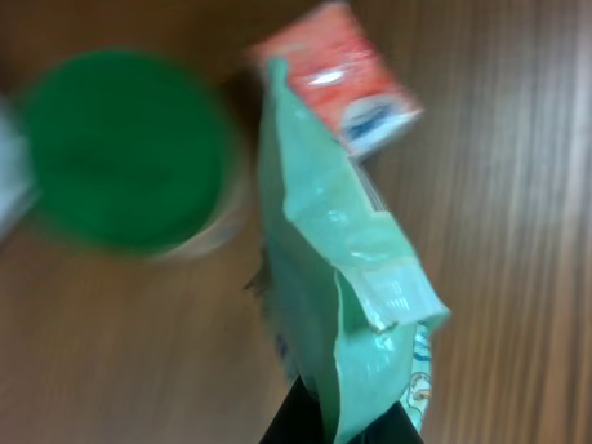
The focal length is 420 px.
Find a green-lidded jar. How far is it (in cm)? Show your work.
Location: (127, 127)
Edges: (115, 51), (153, 255)
Size in pixels = √((153 − 115)² + (255 − 51)²) = 208 px
Actual size ≈ 6.7 cm
Depth = focal length × actual size / size in pixels = 420 × 6.7 / 208 = 13.5 cm
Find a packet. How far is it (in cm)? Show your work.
Location: (342, 81)
Edges: (294, 24), (382, 145)
Size in pixels = √((382 − 294)² + (145 − 24)²) = 150 px
Actual size ≈ 7.4 cm
Depth = focal length × actual size / size in pixels = 420 × 7.4 / 150 = 20.7 cm
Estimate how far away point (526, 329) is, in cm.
22.7
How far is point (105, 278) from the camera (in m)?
0.21
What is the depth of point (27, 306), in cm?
20.1
